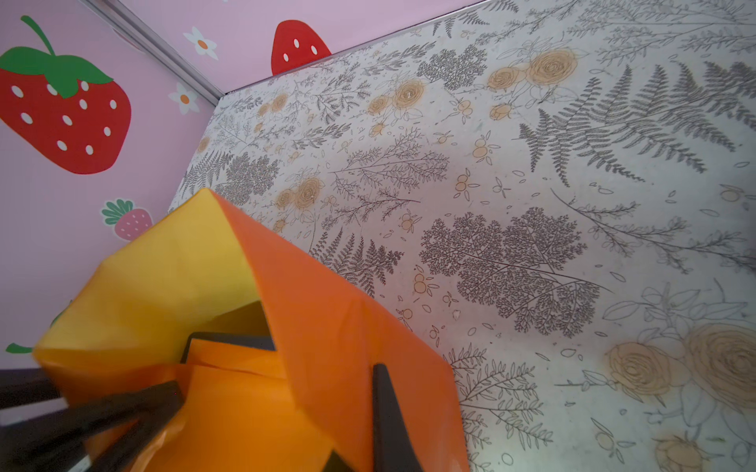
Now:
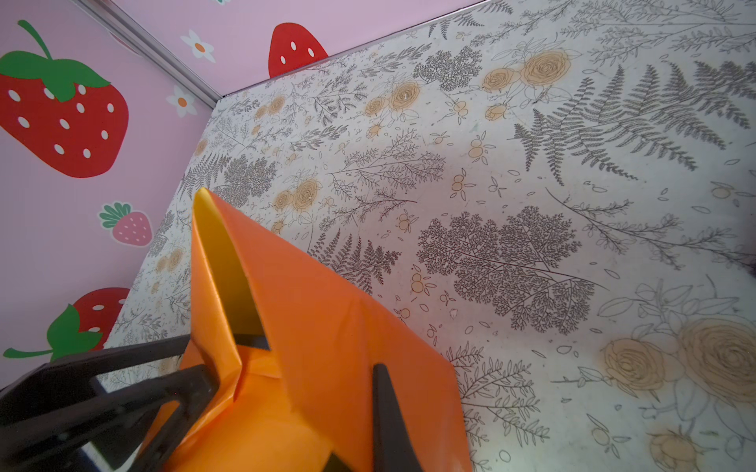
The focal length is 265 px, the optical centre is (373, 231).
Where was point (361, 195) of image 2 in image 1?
[364, 194]
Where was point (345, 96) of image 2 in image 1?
[348, 94]
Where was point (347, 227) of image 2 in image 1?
[349, 226]
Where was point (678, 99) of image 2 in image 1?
[687, 100]
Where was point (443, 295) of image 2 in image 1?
[446, 296]
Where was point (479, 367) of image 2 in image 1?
[482, 369]
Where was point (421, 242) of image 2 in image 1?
[424, 242]
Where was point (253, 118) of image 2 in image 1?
[255, 115]
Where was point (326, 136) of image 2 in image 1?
[328, 135]
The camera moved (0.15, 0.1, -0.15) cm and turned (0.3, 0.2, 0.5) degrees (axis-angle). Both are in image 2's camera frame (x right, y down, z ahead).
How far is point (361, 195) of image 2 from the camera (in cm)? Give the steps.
Match in image 1: (364, 194)
Lens distortion: small
Corrected for the turn = (364, 194) rotated by (-0.3, -0.2, -0.5) degrees = (363, 195)
Parallax in x = 363 - 361 = 2 px, too small to triangulate
Depth ~ 30.8 cm
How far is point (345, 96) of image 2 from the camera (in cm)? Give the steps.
Match in image 1: (348, 94)
Lens distortion: small, but non-square pixels can throw off triangulation
Depth ~ 38.9 cm
